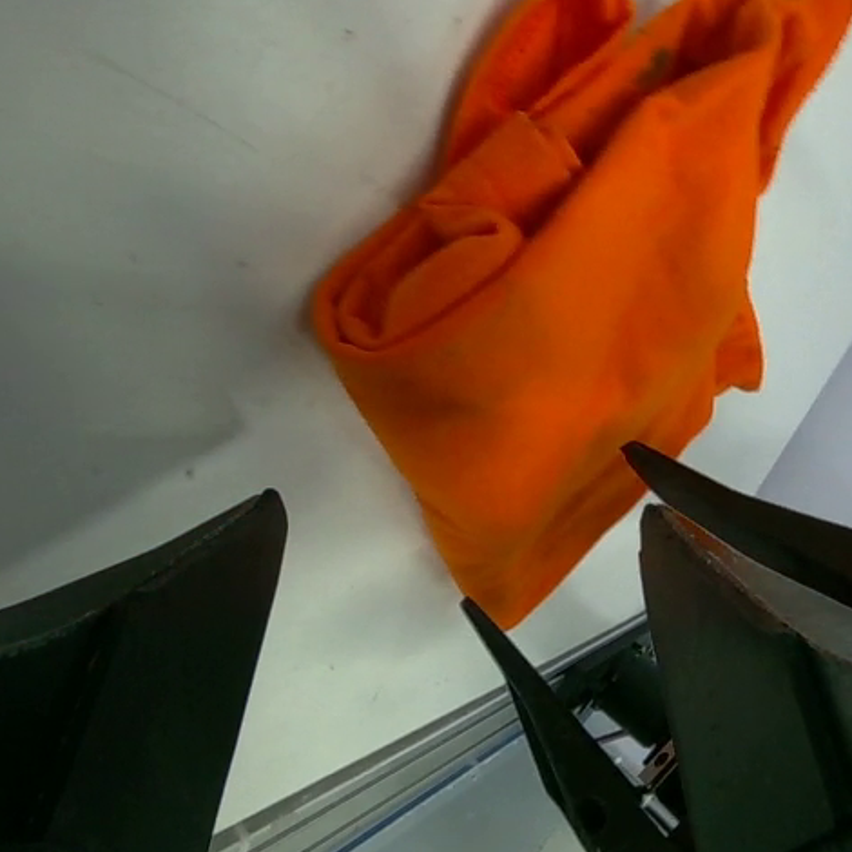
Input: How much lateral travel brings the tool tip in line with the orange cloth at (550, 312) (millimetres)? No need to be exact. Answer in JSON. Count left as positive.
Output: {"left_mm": -20}
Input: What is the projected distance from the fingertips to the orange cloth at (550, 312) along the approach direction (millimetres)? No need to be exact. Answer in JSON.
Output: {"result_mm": 50}
